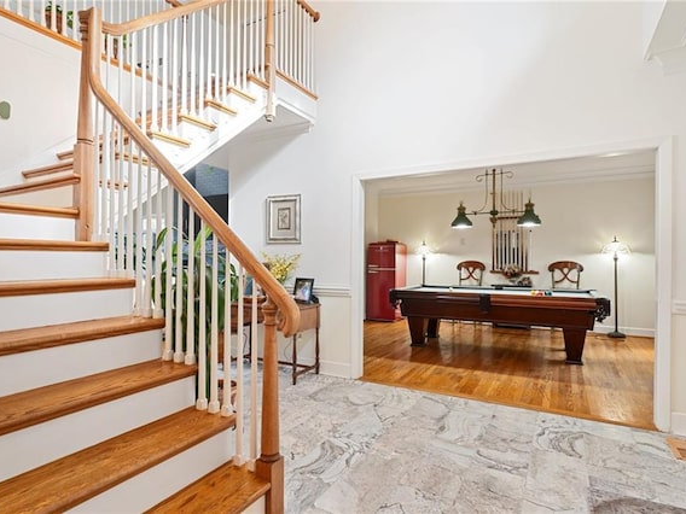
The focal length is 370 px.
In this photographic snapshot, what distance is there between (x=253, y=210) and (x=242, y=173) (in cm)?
50

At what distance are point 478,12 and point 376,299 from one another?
499cm

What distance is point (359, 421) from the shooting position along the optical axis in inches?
110

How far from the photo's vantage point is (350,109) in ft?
12.9

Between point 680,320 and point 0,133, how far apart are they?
5324mm

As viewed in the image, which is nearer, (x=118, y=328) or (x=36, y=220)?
(x=118, y=328)

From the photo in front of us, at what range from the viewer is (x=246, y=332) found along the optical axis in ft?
14.6

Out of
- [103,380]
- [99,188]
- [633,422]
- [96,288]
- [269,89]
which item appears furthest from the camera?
[269,89]

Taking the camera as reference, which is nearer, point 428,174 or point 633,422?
point 633,422

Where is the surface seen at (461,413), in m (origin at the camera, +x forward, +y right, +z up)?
(2.92, 0.93, -1.22)

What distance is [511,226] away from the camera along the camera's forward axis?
22.5 ft

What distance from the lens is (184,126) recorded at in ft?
9.25

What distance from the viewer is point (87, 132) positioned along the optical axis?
7.07 feet

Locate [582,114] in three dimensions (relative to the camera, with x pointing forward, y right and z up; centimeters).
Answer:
(300, 192, 115)

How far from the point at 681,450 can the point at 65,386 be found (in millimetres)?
3463

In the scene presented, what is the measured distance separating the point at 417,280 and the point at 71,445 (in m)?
6.83

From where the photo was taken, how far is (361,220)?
3879mm

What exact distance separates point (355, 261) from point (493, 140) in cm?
171

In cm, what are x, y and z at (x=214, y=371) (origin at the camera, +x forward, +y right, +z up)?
(167, -57, -51)

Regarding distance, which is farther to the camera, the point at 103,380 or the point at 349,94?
the point at 349,94

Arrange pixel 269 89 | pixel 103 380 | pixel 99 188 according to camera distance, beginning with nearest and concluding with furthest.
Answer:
pixel 103 380 → pixel 99 188 → pixel 269 89

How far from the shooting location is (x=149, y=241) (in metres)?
1.83

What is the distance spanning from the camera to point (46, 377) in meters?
1.46
